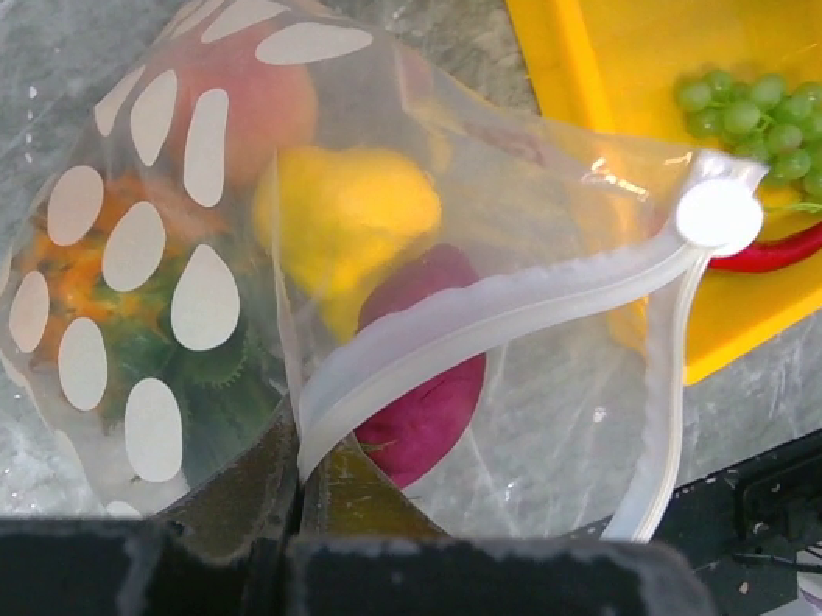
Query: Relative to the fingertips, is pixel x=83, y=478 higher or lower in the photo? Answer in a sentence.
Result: In the photo, pixel x=83, y=478 appears lower than the fingertips.
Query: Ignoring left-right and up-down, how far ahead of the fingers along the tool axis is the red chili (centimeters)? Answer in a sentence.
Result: Looking down the gripper's axis, the fingertips are behind the red chili by 21.9 centimeters.
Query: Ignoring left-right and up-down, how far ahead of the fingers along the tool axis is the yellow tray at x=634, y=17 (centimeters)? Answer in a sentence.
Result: Looking down the gripper's axis, the fingertips are behind the yellow tray by 30.9 centimeters.
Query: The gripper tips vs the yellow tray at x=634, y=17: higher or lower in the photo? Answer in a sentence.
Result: In the photo, the gripper tips appear lower than the yellow tray at x=634, y=17.
